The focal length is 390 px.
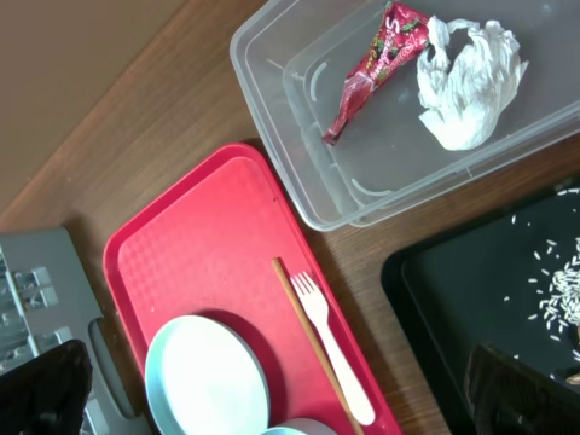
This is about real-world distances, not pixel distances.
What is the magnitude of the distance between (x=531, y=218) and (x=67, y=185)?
2.035 feet

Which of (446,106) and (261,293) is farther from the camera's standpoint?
(261,293)

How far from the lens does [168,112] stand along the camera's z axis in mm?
501

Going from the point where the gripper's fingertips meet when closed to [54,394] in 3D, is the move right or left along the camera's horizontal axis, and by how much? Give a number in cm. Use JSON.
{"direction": "left", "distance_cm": 4.5}

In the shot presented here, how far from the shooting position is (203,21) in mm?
472

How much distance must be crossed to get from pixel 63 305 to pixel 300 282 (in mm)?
357

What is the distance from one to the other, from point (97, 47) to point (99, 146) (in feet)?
0.472

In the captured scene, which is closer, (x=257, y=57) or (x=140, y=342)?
(x=257, y=57)

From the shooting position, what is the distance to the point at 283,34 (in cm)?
34.3

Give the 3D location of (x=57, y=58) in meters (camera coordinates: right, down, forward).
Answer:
(-0.286, -0.195, 0.468)

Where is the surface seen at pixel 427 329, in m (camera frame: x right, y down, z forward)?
(0.124, 0.101, 0.359)

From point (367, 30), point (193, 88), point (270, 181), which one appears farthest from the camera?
point (193, 88)

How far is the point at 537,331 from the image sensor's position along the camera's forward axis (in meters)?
0.318

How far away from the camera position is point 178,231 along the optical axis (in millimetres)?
494

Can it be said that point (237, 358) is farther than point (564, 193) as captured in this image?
Yes

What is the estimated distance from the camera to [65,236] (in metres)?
0.600

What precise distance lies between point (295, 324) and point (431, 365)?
0.140 m

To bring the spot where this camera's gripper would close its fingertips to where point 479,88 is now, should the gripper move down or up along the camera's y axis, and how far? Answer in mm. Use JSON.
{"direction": "up", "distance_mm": 133}

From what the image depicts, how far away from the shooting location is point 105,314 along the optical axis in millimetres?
570

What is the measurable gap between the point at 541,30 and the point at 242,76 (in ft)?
0.789

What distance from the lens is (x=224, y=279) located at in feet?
1.519

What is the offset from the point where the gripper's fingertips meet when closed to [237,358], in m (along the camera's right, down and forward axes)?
(-0.058, 0.130, 0.361)

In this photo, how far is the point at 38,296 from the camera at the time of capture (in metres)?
0.520

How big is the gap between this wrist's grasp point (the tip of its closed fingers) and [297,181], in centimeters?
22.1

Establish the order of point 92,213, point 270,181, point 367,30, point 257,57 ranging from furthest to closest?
point 92,213
point 270,181
point 367,30
point 257,57

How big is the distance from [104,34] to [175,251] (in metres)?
0.282

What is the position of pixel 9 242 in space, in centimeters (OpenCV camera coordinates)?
(-39.2, 3.5, 53.0)
